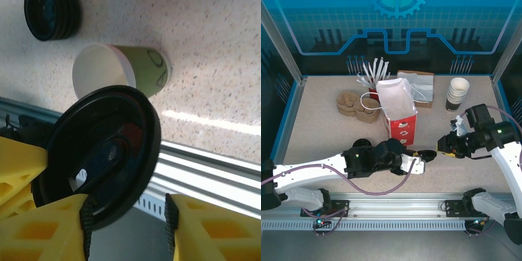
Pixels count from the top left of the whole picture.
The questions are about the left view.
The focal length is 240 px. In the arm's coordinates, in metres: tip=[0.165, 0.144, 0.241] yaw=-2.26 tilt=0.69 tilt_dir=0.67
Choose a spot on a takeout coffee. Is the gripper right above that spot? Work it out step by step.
Takeout coffee: at (139, 75)
Going straight down, the gripper lands at: (260, 93)
Error right in the picture ≈ -0.102 m
Error up in the picture ≈ 0.020 m
Picture right, in the arm's axes = (cos(yaw), sin(yaw)) = (cos(-2.26), sin(-2.26)) = (-0.636, -0.772)
Picture up, in the arm's axes = (-sin(yaw), cos(yaw)) = (0.772, -0.636)
Move = error right * picture right + error up * picture up = -0.102 * (-0.636, -0.772) + 0.020 * (0.772, -0.636) = (0.080, 0.066) m
Target = tip + move = (0.165, 0.144) + (0.080, 0.066) = (0.245, 0.210) m
Distance to move = sqrt(0.080^2 + 0.066^2) = 0.104 m
Lined up (within 0.02 m)? 0.104 >= 0.02, so no
